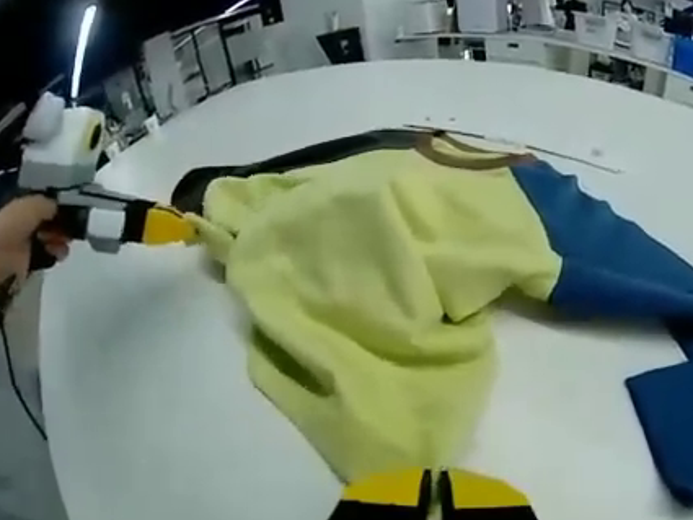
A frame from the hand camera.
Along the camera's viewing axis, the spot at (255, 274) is 208 millimeters out.
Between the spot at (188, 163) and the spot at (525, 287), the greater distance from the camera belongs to the spot at (188, 163).
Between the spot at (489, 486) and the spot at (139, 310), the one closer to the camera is the spot at (489, 486).
